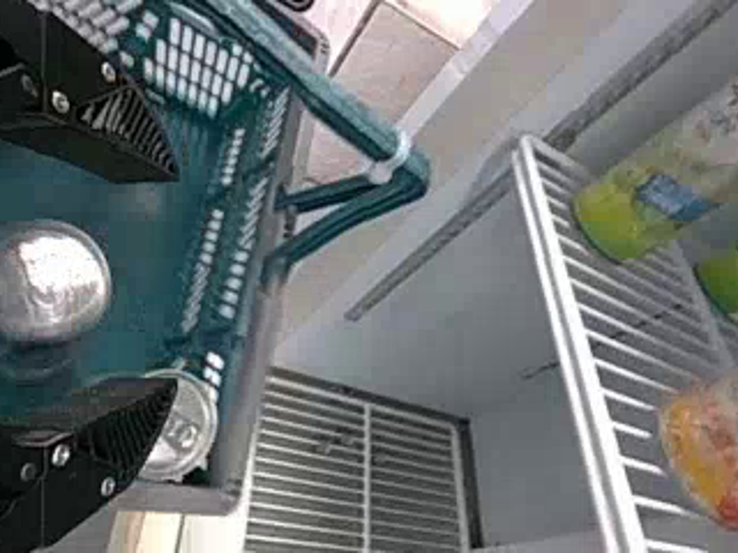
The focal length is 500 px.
From the lens, the spot at (487, 206) is about 17in away.
From the lens, the spot at (706, 406) is about 9in away.
From the lens, the spot at (460, 61) is about 14in away.
From the lens, the spot at (155, 148) is about 7in away.
From the lens, the spot at (404, 346) is about 25in away.
From the lens, the spot at (697, 455) is about 9in away.
The Euclidean distance from the spot at (155, 148) to the spot at (723, 123) measures 11in.
